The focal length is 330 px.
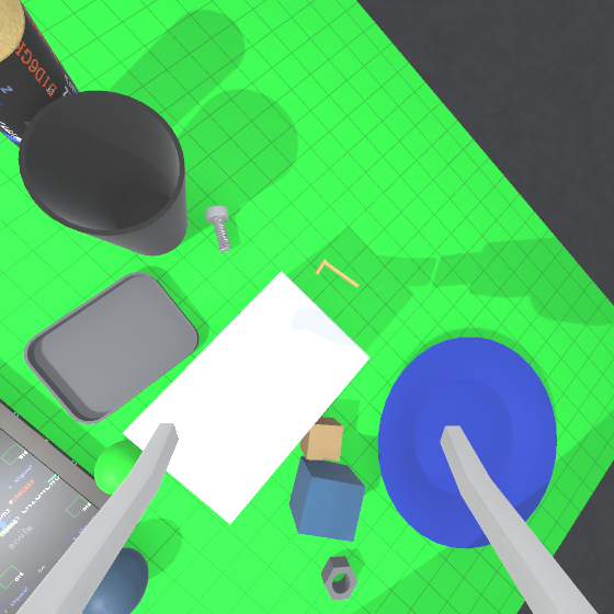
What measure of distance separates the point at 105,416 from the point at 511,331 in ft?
1.27

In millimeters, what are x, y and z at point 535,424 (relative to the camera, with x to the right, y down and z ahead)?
(231, 119, 330)

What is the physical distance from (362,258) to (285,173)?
10.8 cm

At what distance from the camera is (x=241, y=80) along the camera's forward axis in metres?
0.30

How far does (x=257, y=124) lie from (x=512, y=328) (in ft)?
1.08

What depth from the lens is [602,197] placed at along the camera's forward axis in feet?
4.51

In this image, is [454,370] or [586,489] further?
[586,489]

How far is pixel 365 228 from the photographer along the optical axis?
1.048 ft

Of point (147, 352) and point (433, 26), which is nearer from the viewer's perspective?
point (147, 352)

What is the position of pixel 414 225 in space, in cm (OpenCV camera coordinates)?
(11.0, -8.3, 33.1)

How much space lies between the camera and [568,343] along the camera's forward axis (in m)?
0.36

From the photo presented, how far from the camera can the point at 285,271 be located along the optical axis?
0.30 metres

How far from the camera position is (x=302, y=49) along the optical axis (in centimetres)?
32.0

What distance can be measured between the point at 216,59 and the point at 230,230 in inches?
6.32

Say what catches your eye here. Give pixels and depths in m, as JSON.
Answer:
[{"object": "cube", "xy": [322, 440], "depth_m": 0.267}, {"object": "tray", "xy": [111, 348], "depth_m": 0.261}, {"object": "cup", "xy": [107, 170], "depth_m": 0.235}, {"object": "bolt", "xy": [219, 225], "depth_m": 0.276}, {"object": "ball", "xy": [115, 465], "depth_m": 0.227}, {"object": "block", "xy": [326, 500], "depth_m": 0.249}]

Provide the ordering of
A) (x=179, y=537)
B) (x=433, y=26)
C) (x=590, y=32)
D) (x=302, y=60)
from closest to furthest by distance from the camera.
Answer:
(x=179, y=537) → (x=302, y=60) → (x=433, y=26) → (x=590, y=32)

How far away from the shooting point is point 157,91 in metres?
0.29

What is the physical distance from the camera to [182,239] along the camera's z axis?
280 millimetres
